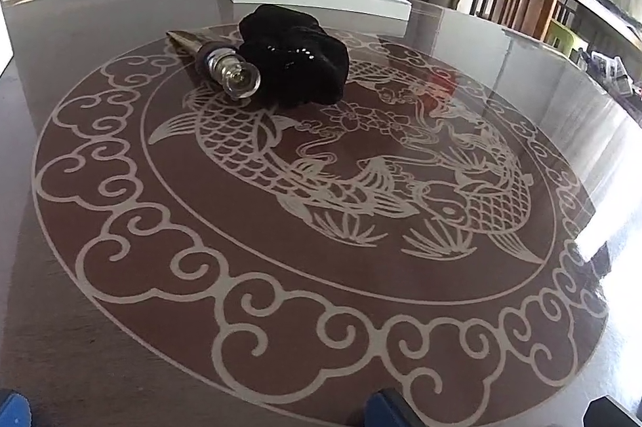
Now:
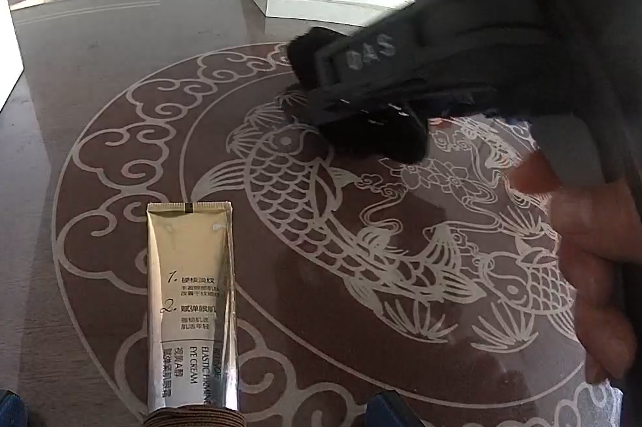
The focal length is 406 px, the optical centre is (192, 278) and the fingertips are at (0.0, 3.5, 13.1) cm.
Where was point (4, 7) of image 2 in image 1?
out of view
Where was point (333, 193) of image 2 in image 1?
[273, 134]
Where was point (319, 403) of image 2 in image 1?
[249, 288]
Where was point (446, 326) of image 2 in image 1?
[376, 234]
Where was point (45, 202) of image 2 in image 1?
[28, 152]
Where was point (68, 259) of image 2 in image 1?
[44, 190]
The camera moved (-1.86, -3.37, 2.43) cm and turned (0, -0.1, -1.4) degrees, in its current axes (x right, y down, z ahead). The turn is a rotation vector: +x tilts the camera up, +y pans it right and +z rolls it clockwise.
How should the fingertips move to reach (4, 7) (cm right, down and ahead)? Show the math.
Match in image 1: out of view, so can't triangulate
Depth ~ 19.7 cm
Right of the camera ~ -12.1 cm
Down from the camera ~ -17.5 cm
From the fingertips = (right, down, depth) - fingertips = (-12.1, -17.5, 19.7) - (0.0, 3.5, 13.1) = (-12.1, -21.0, 6.6) cm
Between the fingers? no
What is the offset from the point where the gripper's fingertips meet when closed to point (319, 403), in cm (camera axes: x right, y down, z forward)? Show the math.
Match in image 1: (249, 288)
Lens distortion: small
Corrected for the turn = (249, 288) rotated by (0, 0.1, 1.4) degrees = (249, 289)
Parallax in y = 289 - 403 = -114 px
Pixels from centre = 289 - 278 = 11 px
Depth = (focal length * move down - pixels from centre * move ahead) / parallax = (406 * (-3.37) - 11 * 2.43) / (-114) = (-1368.22 - 26.73) / (-114) = -1394.95 / (-114) = 12.2 cm
Right of the camera ~ 4.1 cm
Down from the camera ~ 4.1 cm
From the fingertips = (right, down, depth) - fingertips = (4.1, 4.1, 12.2) - (0.0, 3.5, 13.1) = (4.1, 0.6, -0.9) cm
Between the fingers? maybe
